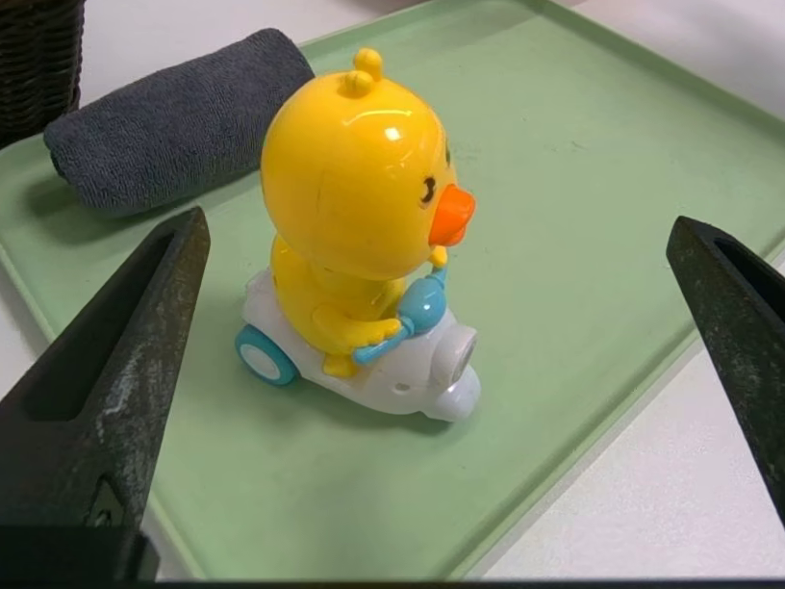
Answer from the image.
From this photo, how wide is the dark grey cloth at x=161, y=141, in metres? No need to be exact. 0.05 m
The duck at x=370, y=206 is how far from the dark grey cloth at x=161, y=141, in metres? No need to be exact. 0.14 m
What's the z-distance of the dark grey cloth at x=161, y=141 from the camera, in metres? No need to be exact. 0.25 m
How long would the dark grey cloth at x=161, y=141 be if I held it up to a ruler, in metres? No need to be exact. 0.12 m
